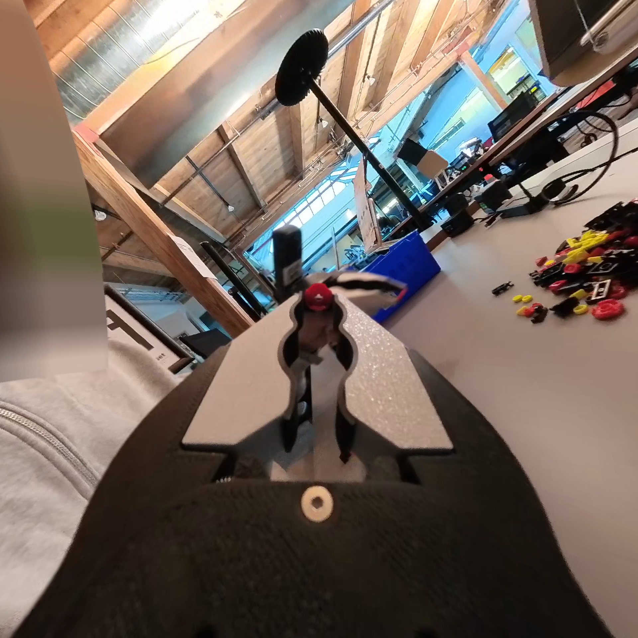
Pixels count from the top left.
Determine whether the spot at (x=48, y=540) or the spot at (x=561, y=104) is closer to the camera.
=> That's the spot at (x=48, y=540).
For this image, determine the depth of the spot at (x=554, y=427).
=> Its depth is about 0.15 meters.
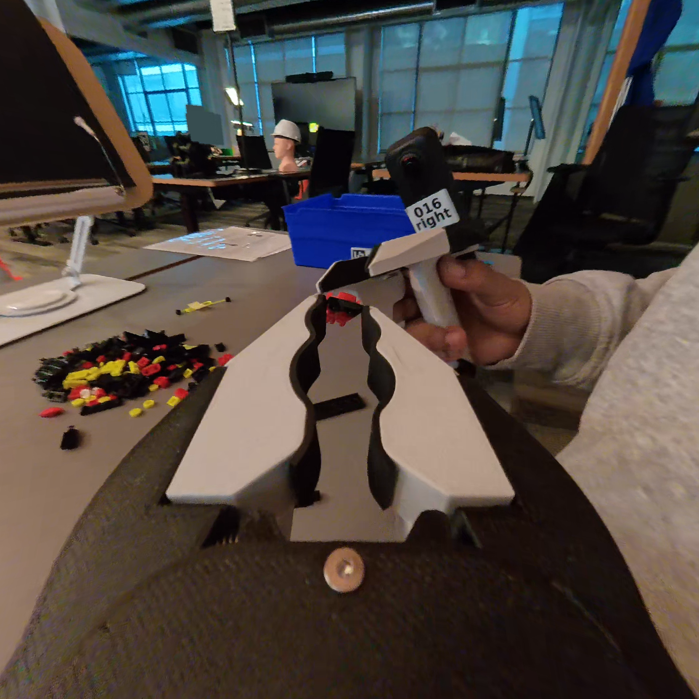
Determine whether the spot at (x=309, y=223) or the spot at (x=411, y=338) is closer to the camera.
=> That's the spot at (x=411, y=338).
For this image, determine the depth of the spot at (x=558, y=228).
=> Its depth is about 1.94 meters.
